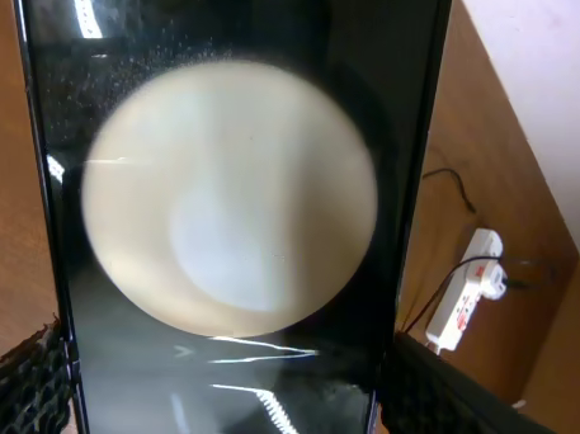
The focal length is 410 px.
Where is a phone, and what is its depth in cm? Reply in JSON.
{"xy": [229, 320], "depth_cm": 9.4}
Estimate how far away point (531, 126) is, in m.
0.714
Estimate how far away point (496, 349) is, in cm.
78.1
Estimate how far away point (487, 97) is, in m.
0.662
